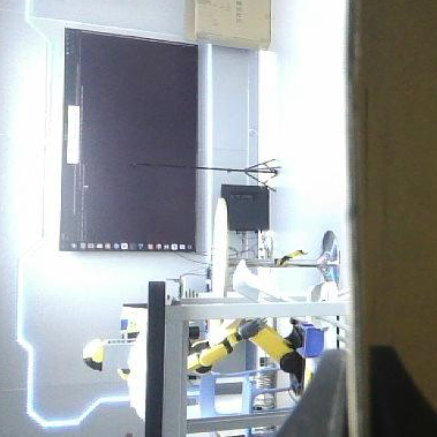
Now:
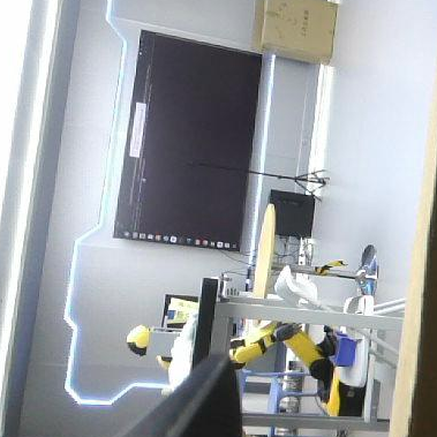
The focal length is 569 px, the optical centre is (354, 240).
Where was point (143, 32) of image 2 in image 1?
[67, 31]
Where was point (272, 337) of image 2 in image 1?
[237, 335]
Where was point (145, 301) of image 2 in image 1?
[102, 314]
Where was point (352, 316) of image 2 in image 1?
[315, 305]
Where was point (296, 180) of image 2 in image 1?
[247, 172]
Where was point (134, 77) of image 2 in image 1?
[63, 79]
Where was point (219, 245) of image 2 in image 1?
[174, 247]
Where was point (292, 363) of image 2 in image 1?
[263, 360]
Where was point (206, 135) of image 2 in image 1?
[148, 134]
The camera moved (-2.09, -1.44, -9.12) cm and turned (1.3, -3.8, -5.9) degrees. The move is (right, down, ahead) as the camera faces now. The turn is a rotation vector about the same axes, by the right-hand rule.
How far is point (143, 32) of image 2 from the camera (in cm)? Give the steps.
Match in image 1: (67, 31)
Lens distortion: too large to triangulate
Depth ~ 556.4 cm
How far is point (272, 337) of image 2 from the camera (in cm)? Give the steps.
Match in image 1: (237, 335)
Lens distortion: small
With the camera's turn undone = (237, 335) rotated by (-1.3, 3.8, 5.9) degrees = (266, 337)
Shift in x = 266 - 272 = -6 px, too small to triangulate
Depth ~ 353.9 cm
